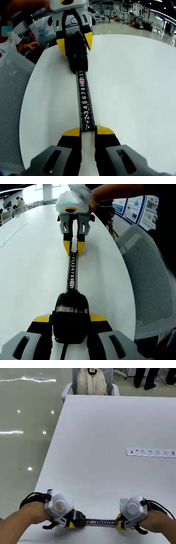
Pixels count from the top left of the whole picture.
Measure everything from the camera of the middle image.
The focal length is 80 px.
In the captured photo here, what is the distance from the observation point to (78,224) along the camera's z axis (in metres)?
0.190

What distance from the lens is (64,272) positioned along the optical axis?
200 millimetres

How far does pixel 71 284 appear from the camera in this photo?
0.571 feet

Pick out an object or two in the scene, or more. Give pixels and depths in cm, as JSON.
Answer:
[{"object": "black tape case", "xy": [70, 307], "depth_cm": 7.5}]

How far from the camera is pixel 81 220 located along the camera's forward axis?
0.598 ft

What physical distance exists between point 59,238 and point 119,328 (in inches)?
14.63

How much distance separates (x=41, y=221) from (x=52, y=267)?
0.450 m

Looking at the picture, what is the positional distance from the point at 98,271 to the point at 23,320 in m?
0.235

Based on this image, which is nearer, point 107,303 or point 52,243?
point 107,303

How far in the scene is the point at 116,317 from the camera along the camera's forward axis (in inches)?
6.40

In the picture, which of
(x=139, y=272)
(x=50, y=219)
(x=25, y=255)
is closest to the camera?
(x=25, y=255)

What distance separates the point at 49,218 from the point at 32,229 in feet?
0.643

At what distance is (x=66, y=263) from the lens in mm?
219

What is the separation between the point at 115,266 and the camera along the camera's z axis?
0.855 feet

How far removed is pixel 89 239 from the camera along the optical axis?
0.322 meters

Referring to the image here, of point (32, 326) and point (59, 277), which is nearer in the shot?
point (32, 326)

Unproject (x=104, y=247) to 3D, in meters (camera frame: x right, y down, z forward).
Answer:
(0.070, -0.099, 0.310)

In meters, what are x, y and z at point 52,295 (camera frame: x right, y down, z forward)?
(-0.080, 0.053, 0.158)
